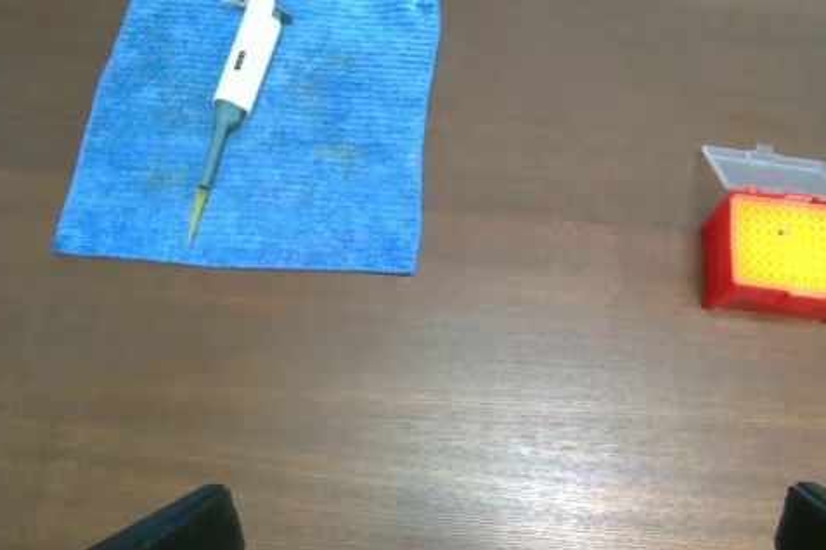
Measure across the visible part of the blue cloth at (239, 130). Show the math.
True size ≈ 29.5 cm
Endpoints: (89, 126), (423, 137)
Apparent size = √((423 - 89)² + (137 - 126)²) = 334 px
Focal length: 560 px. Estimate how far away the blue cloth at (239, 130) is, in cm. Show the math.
Distance = focal length · true size / apparent size = 560 · 29.5 / 334 = 49.5 cm
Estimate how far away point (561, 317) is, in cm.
47.2
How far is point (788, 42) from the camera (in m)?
0.588
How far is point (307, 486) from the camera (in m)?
0.417
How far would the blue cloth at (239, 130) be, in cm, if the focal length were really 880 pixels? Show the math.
Distance = focal length · true size / apparent size = 880 · 29.5 / 334 = 77.7 cm
